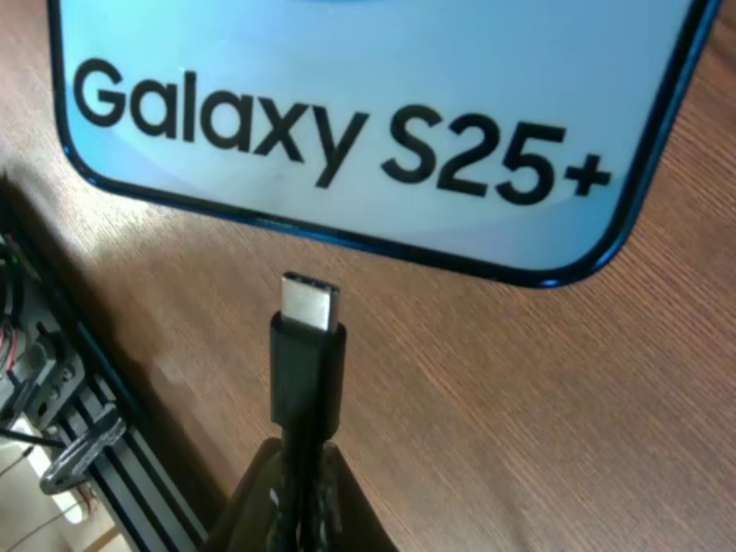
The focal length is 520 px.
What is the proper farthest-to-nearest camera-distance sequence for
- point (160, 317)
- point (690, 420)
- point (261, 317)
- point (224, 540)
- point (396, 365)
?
point (160, 317)
point (261, 317)
point (396, 365)
point (690, 420)
point (224, 540)

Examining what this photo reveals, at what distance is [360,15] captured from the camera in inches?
2.20

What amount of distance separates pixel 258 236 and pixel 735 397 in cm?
22.7

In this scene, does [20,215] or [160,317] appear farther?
[20,215]

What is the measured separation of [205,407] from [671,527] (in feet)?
0.768

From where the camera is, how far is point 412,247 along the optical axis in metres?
0.063

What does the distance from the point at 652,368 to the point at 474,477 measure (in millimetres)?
91

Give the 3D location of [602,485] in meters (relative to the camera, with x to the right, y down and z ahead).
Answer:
(0.099, 0.090, 0.233)

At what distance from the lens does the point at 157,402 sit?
31.5 centimetres

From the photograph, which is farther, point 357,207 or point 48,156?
point 48,156

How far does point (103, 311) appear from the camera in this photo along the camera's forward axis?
33.0 centimetres

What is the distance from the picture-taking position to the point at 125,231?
322 mm

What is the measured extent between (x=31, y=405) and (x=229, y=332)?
0.150m

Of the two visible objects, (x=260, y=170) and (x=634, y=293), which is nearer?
(x=260, y=170)

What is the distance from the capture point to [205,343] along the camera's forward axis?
0.990ft

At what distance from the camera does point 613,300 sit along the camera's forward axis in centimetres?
23.2

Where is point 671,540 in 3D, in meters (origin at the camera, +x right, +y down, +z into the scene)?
(0.122, 0.108, 0.226)

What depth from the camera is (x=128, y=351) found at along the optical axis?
0.323 metres

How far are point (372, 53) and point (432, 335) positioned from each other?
0.209 meters

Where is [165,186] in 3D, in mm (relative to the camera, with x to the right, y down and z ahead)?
(-27, -12, 67)

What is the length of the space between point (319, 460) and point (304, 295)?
2.7 centimetres

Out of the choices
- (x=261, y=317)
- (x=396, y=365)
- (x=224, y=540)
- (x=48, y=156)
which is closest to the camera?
(x=224, y=540)

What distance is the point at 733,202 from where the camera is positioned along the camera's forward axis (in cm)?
21.8
